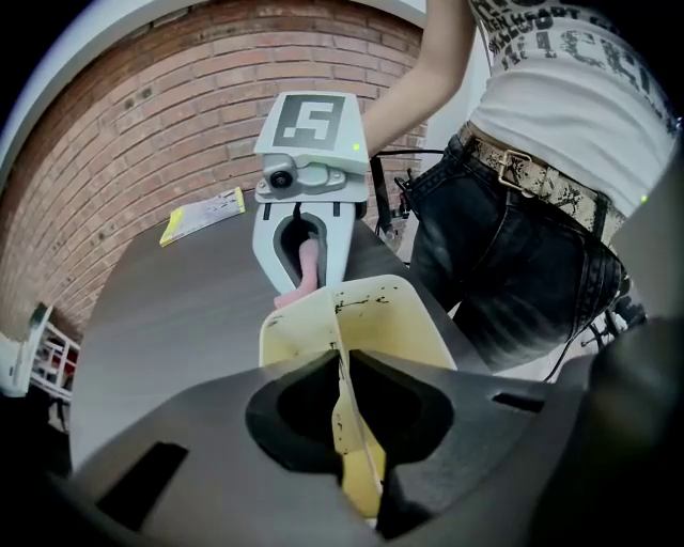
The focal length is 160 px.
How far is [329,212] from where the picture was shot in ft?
0.458

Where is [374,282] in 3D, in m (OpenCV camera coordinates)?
(0.024, 0.009, 0.121)

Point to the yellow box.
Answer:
(393, 321)

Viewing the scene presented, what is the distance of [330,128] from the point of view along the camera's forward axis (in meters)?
0.102

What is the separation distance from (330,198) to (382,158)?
0.678 metres

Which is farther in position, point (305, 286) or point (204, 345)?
point (204, 345)

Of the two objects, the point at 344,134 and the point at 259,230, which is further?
the point at 259,230

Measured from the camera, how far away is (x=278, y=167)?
0.340 feet

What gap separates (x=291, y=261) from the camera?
140mm

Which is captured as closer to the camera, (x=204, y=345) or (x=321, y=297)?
(x=321, y=297)

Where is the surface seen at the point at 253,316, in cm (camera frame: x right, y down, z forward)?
(-12.2, 6.2, 19.8)

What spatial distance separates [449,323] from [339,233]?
0.625 ft

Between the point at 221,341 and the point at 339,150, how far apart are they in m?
0.251

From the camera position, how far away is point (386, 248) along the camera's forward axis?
0.951ft

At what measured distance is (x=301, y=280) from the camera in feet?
0.434

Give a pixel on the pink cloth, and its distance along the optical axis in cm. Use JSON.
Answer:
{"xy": [306, 266], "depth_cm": 13.6}

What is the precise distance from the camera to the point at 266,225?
0.438ft

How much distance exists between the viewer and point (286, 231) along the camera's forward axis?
0.143 metres

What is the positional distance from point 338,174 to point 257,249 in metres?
0.097
